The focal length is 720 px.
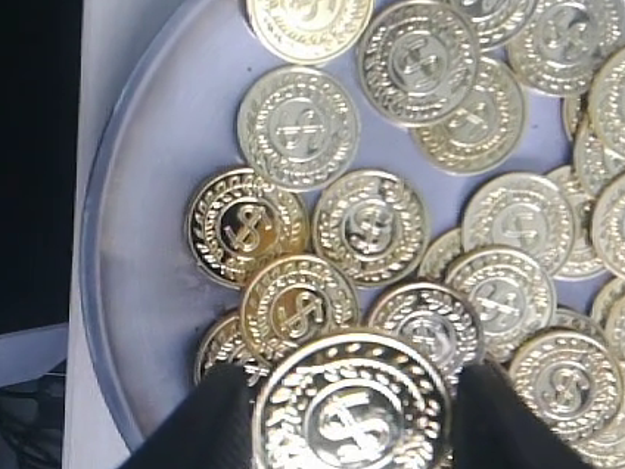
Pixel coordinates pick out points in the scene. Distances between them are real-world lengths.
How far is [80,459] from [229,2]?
130mm

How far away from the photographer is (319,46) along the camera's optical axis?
19.4 centimetres

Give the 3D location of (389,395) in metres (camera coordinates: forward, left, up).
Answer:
(0.121, -0.013, -0.027)

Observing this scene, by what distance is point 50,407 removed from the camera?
91.0 cm

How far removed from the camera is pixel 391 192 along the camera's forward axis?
0.668ft

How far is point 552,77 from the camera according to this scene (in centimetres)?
19.9

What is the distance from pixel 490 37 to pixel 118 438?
0.150 metres

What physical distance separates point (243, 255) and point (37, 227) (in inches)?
9.50

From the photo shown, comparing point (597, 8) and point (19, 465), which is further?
point (19, 465)

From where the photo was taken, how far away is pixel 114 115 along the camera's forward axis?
18.5 cm

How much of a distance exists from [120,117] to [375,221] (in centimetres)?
7.3

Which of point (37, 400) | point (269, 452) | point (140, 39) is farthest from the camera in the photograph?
point (37, 400)

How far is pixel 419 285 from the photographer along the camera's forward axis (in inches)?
8.03

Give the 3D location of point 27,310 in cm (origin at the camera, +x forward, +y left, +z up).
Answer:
(45.4, 17.3, -4.6)

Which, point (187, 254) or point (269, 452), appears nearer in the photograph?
point (269, 452)

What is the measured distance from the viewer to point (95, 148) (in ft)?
0.643

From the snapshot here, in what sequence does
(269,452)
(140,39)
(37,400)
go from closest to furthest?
(269,452) < (140,39) < (37,400)

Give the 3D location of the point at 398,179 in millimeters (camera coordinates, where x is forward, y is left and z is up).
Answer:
(202, -24, 16)

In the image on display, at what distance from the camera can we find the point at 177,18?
0.183m

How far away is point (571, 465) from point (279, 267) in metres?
0.123

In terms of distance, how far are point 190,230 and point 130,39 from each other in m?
0.053

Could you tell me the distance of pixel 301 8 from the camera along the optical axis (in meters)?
0.188

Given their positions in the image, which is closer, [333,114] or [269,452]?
[269,452]
